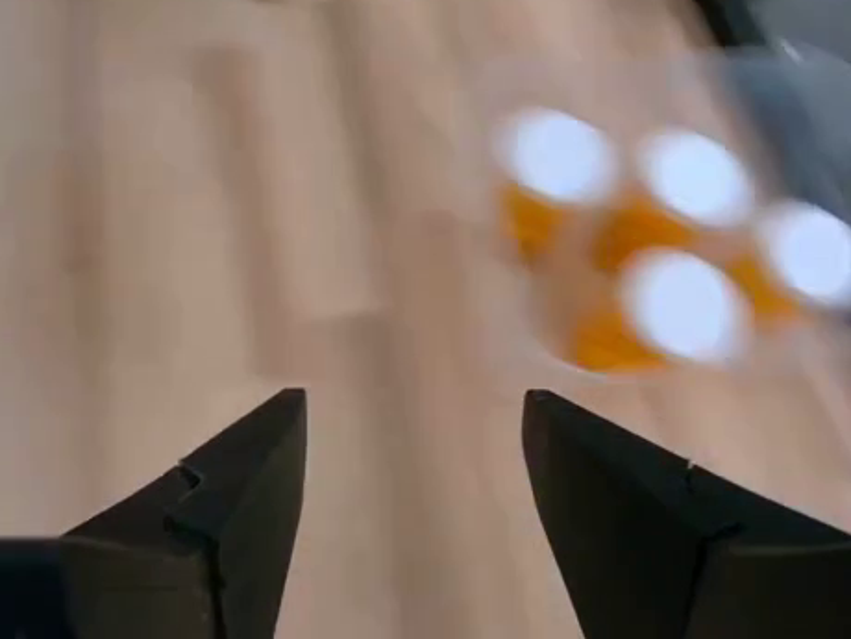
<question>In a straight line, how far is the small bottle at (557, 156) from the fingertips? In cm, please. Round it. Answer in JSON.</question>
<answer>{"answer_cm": 18}</answer>
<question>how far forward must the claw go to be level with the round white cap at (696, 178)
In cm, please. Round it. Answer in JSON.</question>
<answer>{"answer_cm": 17}</answer>
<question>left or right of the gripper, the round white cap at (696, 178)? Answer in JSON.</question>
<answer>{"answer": "right"}</answer>
